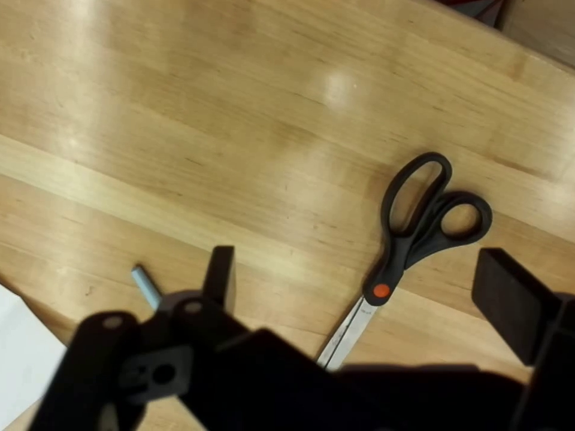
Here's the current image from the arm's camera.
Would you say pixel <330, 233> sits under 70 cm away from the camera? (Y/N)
Y.
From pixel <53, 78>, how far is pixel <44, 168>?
About 6.1 cm.
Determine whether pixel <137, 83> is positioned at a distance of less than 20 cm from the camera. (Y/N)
N.
